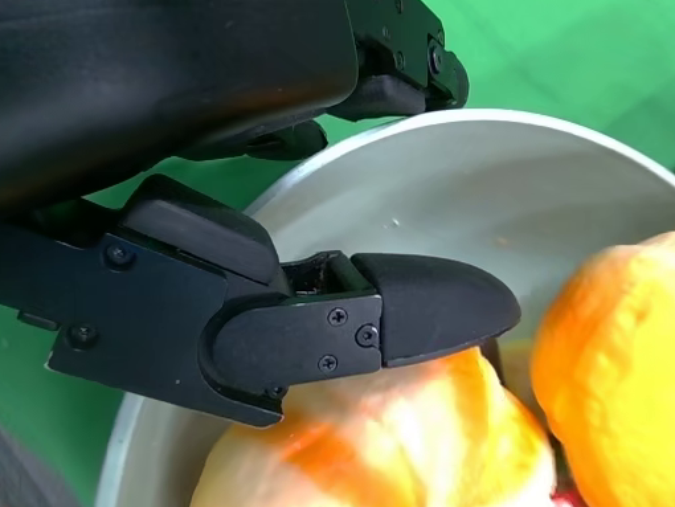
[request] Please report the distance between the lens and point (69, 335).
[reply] 7 centimetres
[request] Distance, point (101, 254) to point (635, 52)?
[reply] 34 centimetres
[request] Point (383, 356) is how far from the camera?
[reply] 9 centimetres
